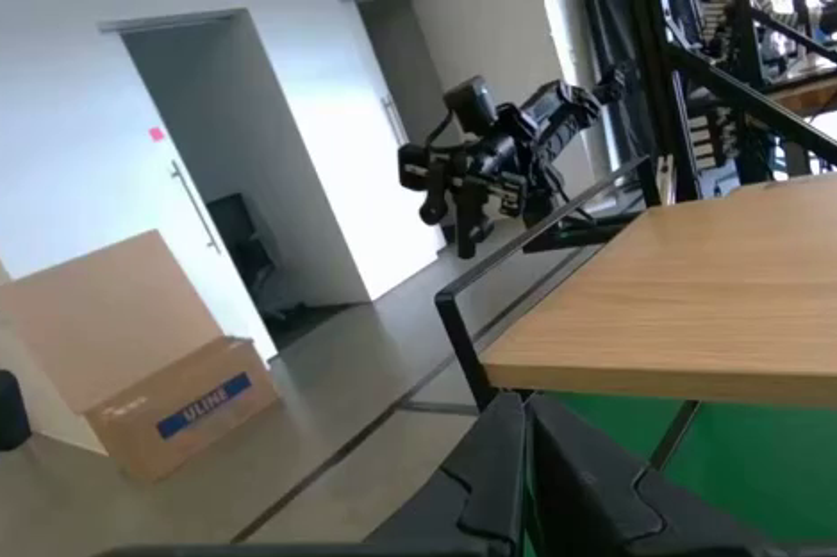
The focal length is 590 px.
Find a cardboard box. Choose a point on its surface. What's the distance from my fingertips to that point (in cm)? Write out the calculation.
Where the fingertips would meet: pixel (541, 421), depth ≈ 10.9 cm
Cardboard box: pixel (150, 402), depth ≈ 279.2 cm
Ahead = object depth − fingertip depth = 279.2 − 10.9 = 268.3 cm
Right of the fingertips ≈ -162.0 cm
Down from the fingertips ≈ 36.8 cm
Total distance = √(ahead² + right² + down²) = √(268.3² + (-162.0)² + 36.8²) = 315.6 cm
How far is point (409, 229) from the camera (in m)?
4.778
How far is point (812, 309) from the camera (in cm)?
18.3
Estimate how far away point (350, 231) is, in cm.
432.7
